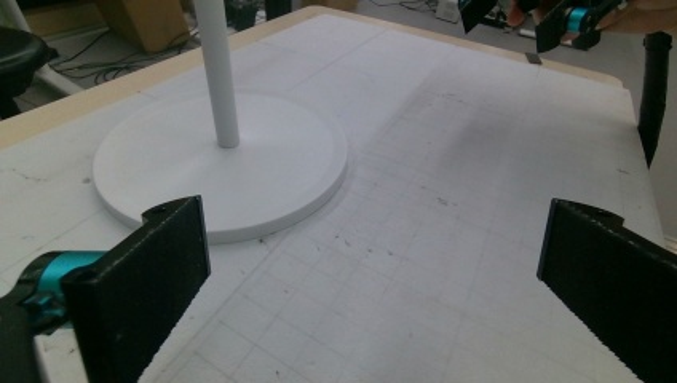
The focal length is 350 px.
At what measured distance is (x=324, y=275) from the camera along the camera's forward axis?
0.223 metres

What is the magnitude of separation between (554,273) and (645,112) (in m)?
0.434

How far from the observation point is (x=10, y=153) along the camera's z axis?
0.289 meters

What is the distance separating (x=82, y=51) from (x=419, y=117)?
222.3cm

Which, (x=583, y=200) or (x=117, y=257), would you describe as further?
(x=583, y=200)

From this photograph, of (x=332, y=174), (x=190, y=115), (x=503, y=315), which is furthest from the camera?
(x=190, y=115)

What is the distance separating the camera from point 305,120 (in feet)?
1.122

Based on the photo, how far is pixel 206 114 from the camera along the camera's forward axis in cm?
33.9

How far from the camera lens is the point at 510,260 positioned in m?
0.243

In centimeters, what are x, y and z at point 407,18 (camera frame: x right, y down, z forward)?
(56.1, -140.7, 279.8)

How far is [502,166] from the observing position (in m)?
0.327

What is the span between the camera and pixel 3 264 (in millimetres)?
212

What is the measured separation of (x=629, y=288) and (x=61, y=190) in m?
0.331

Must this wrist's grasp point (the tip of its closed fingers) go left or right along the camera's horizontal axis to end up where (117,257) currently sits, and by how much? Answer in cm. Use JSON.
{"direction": "left", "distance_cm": 5.0}

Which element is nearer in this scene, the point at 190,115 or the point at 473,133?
the point at 190,115

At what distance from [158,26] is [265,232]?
2.092 m

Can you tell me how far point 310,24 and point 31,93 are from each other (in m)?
1.538

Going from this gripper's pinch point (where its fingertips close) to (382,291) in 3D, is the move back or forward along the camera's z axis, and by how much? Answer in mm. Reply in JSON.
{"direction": "forward", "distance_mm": 104}

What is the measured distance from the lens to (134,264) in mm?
66

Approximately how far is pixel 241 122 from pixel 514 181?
259 mm

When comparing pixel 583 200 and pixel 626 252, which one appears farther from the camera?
pixel 583 200

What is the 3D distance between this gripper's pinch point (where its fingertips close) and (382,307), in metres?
0.115

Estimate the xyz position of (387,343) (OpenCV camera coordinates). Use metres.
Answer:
(0.027, 0.085, 0.193)

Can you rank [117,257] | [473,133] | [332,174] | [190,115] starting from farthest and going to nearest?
[473,133]
[190,115]
[332,174]
[117,257]

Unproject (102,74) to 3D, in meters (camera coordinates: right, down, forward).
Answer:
(-1.172, -0.585, 1.708)

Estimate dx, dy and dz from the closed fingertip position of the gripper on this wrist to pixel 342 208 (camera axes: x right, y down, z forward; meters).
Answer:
(-0.007, 0.005, 0.156)

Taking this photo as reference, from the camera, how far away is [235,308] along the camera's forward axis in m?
0.201
